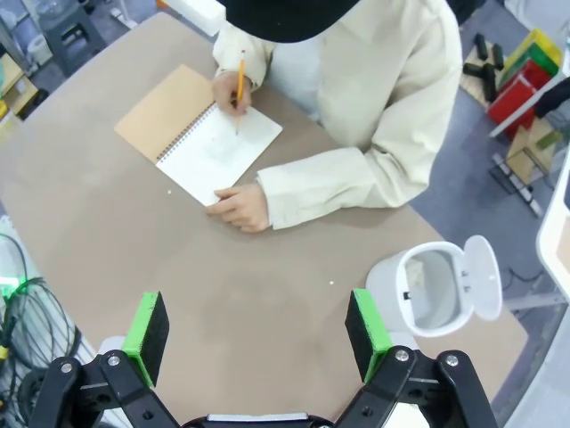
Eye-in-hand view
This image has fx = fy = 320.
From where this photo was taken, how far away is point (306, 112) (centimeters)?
roughly 65.6 centimeters
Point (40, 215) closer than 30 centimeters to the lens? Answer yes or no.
no
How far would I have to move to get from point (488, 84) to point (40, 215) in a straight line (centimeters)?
roughly 242.6 centimeters
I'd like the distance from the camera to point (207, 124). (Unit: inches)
roughly 23.5 inches
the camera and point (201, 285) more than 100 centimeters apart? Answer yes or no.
no
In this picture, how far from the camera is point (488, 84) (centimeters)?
roughly 175.6 centimeters
